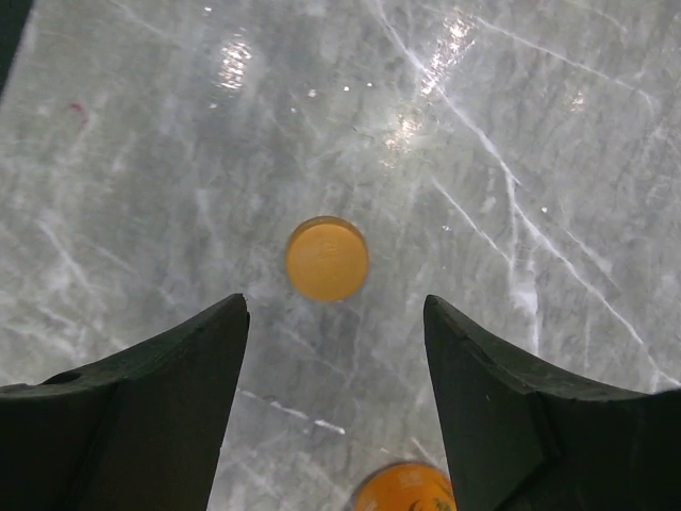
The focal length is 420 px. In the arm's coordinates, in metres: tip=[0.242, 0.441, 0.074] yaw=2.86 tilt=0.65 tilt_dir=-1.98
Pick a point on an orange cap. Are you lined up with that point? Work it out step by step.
Orange cap: pixel (327, 252)
Going straight down, the gripper lands at: (328, 267)
Offset right in the picture ≈ 0.000 m
Offset up in the picture ≈ 0.007 m
Picture right, in the arm's axes = (cos(yaw), sin(yaw)) = (cos(2.86), sin(2.86)) = (-0.961, 0.278)
Picture up, in the arm's axes = (-sin(yaw), cos(yaw)) = (-0.278, -0.961)
Move = offset right × picture right + offset up × picture up = 0.000 × (-0.961, 0.278) + 0.007 × (-0.278, -0.961) = (-0.002, -0.007) m
New position = tip + move = (0.242, 0.441) + (-0.002, -0.007) = (0.240, 0.434) m
Length of the move = √((-0.002)² + (-0.007)²) = 0.007 m
Lined up (within 0.02 m)? 0.007 < 0.02, so yes
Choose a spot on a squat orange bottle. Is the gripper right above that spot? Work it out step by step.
Squat orange bottle: pixel (405, 487)
Going straight down, the gripper lands at: (328, 267)
Offset right in the picture ≈ 0.038 m
Offset up in the picture ≈ -0.118 m
Picture right, in the arm's axes = (cos(yaw), sin(yaw)) = (cos(2.86), sin(2.86)) = (-0.961, 0.278)
Picture up, in the arm's axes = (-sin(yaw), cos(yaw)) = (-0.278, -0.961)
Move = offset right × picture right + offset up × picture up = 0.038 × (-0.961, 0.278) + (-0.118) × (-0.278, -0.961) = (-0.004, 0.124) m
New position = tip + move = (0.242, 0.441) + (-0.004, 0.124) = (0.238, 0.565) m
Length of the move = √((-0.004)² + 0.124²) = 0.124 m
Lined up (within 0.02 m)? 0.124 ≥ 0.02, so no
